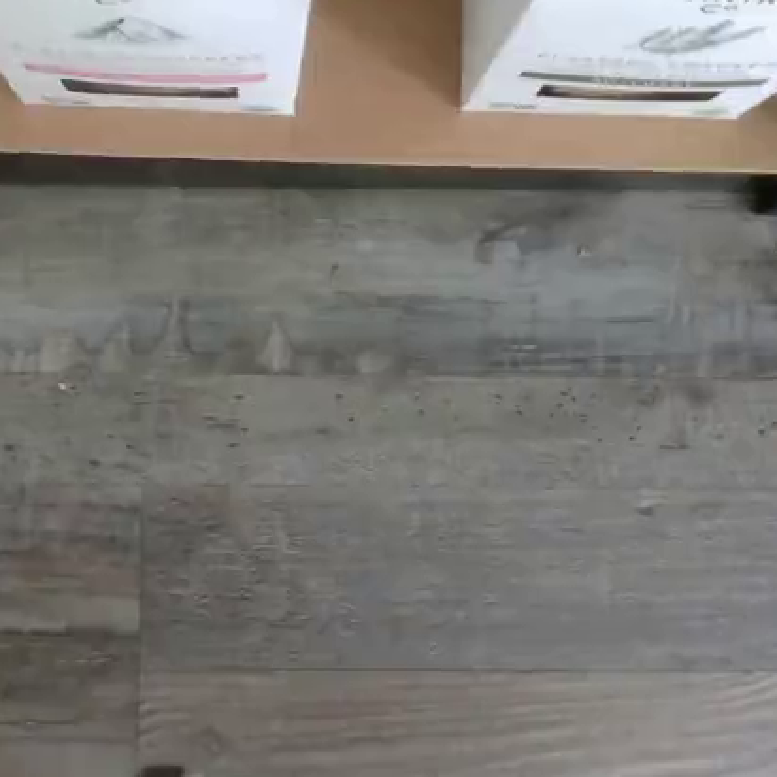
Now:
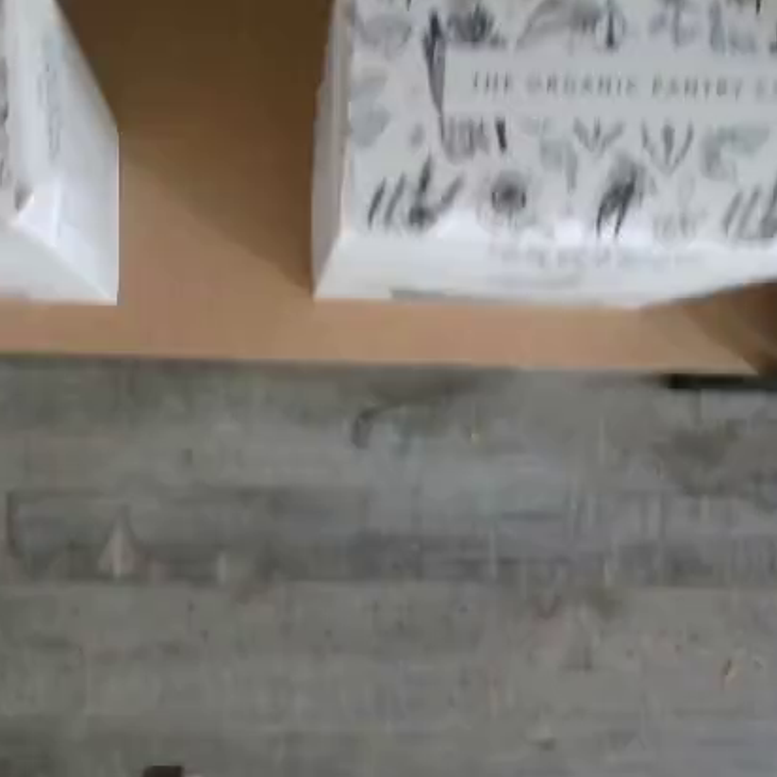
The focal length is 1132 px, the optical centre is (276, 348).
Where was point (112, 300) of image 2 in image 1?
[291, 113]
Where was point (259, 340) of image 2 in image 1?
[413, 146]
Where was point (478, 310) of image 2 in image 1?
[601, 118]
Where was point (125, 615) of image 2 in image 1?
[283, 403]
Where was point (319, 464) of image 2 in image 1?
[448, 276]
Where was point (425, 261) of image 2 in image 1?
[606, 3]
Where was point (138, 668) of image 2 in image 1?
[295, 447]
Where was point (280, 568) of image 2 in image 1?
[415, 364]
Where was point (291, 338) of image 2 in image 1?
[441, 144]
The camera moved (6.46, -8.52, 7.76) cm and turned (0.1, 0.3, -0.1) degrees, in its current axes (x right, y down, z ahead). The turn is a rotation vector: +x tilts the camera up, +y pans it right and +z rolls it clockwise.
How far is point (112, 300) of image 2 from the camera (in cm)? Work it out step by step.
In image 1: (291, 113)
Lens distortion: small
Without the rotation = (291, 113) rotated by (-0.1, -0.3, 0.1) degrees = (285, 115)
Parallax in y = 115 - 300 = -185 px
Pixels from centre = 115 - 348 = -233 px
Depth = (focal length · move down - pixels from centre · move ahead) / parallax = (1132 · (-8.52) - (-233) · 7.76) / (-185) = (-9644.64 - (-1808.08)) / (-185) = -7836.56 / (-185) = 42.4 cm
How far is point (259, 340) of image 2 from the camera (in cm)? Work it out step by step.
In image 1: (413, 146)
Lens distortion: small
Without the rotation = (413, 146) rotated by (-0.1, -0.3, 0.1) degrees = (407, 148)
Parallax in y = 148 - 340 = -192 px
Pixels from centre = 148 - 348 = -200 px
Depth = (focal length · move down - pixels from centre · move ahead) / parallax = (1132 · (-8.52) - (-200) · 7.76) / (-192) = (-9644.64 - (-1552)) / (-192) = -8092.64 / (-192) = 42.1 cm
